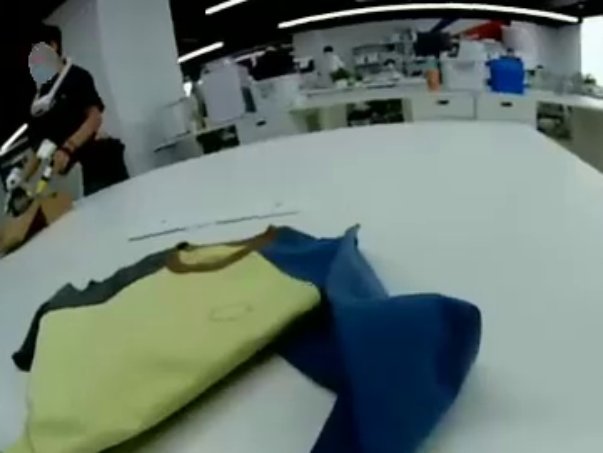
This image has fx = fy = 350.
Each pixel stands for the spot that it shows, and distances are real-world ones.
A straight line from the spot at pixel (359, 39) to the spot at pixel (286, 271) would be 6.708 m long.
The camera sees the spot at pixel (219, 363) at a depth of 0.193 m.
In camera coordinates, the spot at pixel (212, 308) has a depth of 0.272 m.
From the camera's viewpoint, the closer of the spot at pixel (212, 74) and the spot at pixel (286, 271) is the spot at pixel (286, 271).
